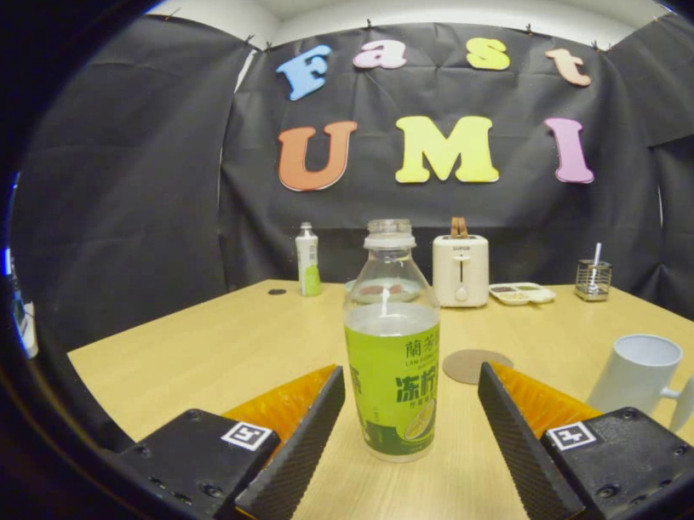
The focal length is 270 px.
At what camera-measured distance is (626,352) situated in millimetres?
118

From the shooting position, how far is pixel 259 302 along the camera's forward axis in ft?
2.172

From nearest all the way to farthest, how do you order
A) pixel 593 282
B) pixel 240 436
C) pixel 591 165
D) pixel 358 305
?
pixel 240 436 < pixel 358 305 < pixel 593 282 < pixel 591 165

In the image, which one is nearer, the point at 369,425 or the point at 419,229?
the point at 369,425

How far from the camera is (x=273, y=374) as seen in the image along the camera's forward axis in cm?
31.5

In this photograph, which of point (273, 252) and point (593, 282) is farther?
point (273, 252)

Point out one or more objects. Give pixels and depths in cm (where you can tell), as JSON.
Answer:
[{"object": "mesh holder", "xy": [593, 279]}, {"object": "white toaster", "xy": [460, 269], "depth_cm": 51.3}, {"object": "white cup", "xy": [644, 374]}, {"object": "divided white dish", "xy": [523, 293], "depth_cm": 53.2}, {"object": "uncapped clear bottle", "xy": [392, 348]}, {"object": "round brown coaster", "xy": [475, 365]}]

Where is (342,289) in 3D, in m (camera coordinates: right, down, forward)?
(-0.013, 0.094, 0.758)

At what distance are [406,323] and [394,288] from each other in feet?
0.074

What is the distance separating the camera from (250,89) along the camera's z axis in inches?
35.63

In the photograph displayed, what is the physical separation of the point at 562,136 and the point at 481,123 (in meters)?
0.293

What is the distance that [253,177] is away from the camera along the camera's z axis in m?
0.939

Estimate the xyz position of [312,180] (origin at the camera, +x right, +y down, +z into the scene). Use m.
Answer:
(-0.127, -0.309, 0.910)

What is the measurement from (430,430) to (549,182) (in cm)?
86.1

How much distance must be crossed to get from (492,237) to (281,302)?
2.064ft

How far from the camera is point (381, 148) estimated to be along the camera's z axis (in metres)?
0.835

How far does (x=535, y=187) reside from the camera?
0.666m

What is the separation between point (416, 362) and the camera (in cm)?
13.3
